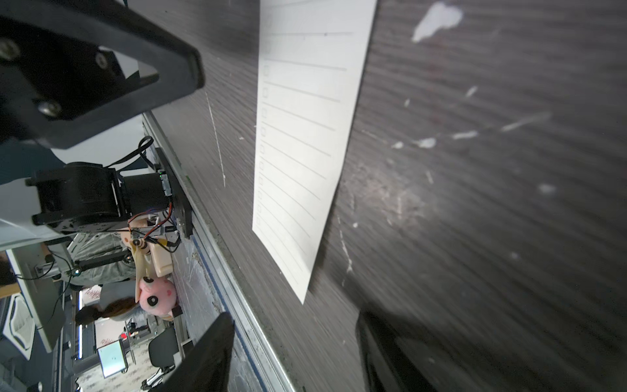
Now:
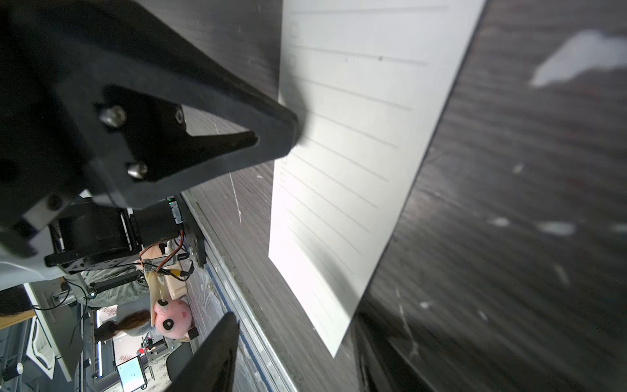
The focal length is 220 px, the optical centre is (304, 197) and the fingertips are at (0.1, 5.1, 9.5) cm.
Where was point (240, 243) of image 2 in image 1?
[223, 206]
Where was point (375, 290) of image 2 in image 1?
[329, 231]
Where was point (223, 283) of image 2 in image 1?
[207, 251]
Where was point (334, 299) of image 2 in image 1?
[297, 242]
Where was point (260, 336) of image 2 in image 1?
[242, 304]
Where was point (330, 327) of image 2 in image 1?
[294, 269]
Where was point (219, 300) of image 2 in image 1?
[203, 269]
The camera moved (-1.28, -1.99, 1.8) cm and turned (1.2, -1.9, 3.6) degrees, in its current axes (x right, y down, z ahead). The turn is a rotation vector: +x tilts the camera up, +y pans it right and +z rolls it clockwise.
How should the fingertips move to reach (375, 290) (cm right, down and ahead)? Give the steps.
Same point in image 1: (329, 231)
Lens distortion: small
Without the rotation = (329, 231) rotated by (-1.2, 1.9, -3.6) degrees = (339, 234)
Disparity in y = 234 - 290 = -56 px
Pixels from centre = 234 - 197 = 37 px
Depth = (focal length * move down - pixels from centre * move ahead) / disparity = (220 * (-1.99) - 37 * 1.8) / (-56) = (-437.8 - 66.6) / (-56) = -504.4 / (-56) = 9.0 cm
Right of the camera: about 2.9 cm
Down from the camera: about 3.6 cm
From the fingertips = (right, down, depth) - fingertips = (2.9, 3.6, 9.0) - (0.1, 5.1, 9.5) = (2.8, -1.5, -0.5) cm
Would the fingertips close on that exact spot? maybe
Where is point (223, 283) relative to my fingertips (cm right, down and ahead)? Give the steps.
Same point in image 1: (207, 251)
Lens distortion: small, but non-square pixels can throw off triangulation
Estimated depth: about 27.3 cm
Right of the camera: about -10.0 cm
Down from the camera: about 10.0 cm
From the fingertips = (right, down, depth) - fingertips = (-10.0, 10.0, 27.3) - (0.1, 5.1, 9.5) = (-10.1, 4.9, 17.8) cm
Would the fingertips close on that exact spot? no
